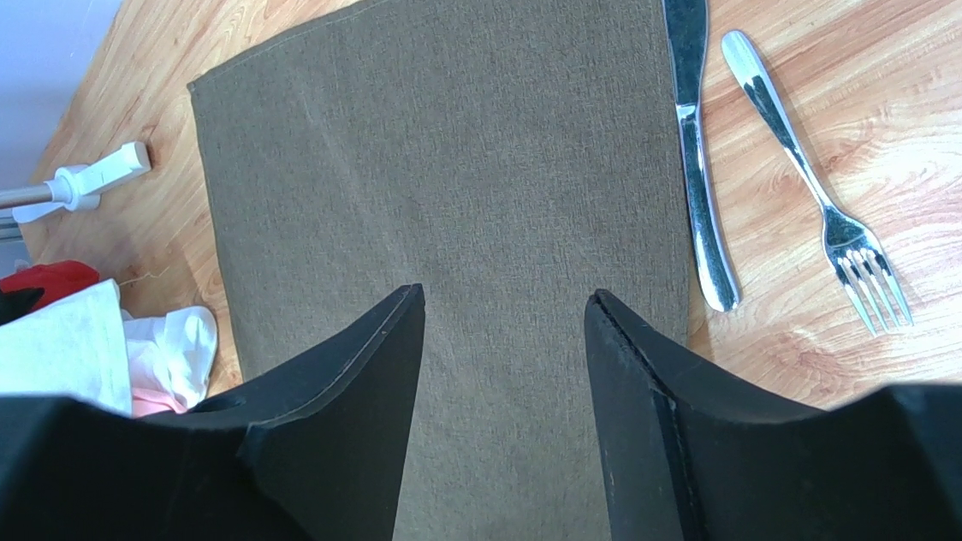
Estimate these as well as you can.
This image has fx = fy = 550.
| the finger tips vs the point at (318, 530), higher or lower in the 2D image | higher |
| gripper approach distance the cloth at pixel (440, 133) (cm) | 22.5 |
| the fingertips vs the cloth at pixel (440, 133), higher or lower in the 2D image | lower |
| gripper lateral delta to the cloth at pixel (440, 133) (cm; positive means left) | +4.6 |
